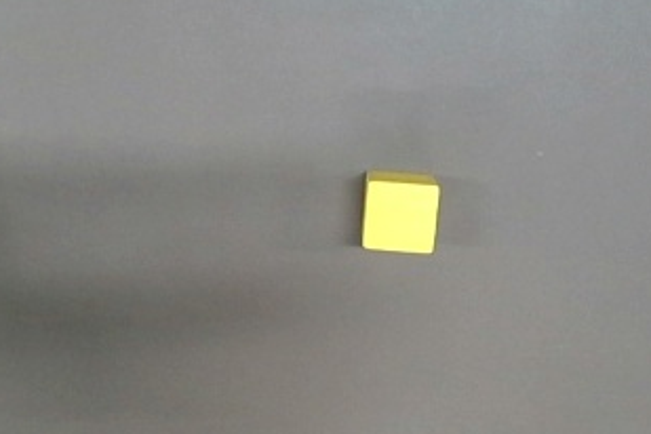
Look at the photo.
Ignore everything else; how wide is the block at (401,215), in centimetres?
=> Approximately 5.4 centimetres
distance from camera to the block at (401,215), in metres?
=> Approximately 0.565 metres
